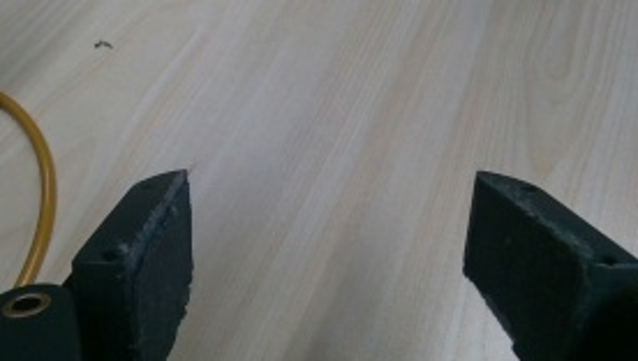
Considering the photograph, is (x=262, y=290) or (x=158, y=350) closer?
(x=158, y=350)

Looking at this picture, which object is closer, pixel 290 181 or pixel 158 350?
pixel 158 350

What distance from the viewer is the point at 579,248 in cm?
7.5

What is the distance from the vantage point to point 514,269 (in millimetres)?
90

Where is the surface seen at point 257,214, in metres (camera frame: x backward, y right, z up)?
(-0.184, -0.023, -0.012)

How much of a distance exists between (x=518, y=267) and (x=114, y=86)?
18.3cm

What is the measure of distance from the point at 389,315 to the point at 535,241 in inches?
3.57

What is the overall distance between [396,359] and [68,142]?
0.15m

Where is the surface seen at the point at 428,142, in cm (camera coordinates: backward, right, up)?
(-20.3, 4.3, 1.5)

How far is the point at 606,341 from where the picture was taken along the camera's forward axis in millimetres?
75

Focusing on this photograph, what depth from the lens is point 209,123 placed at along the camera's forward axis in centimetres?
20.4

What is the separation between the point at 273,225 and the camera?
0.597ft

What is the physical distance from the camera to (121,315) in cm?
6.9

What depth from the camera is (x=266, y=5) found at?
240 mm

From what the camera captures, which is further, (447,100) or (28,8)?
(28,8)

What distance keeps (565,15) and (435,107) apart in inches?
3.50

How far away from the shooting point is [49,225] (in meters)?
0.18

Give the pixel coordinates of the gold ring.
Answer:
(45, 177)
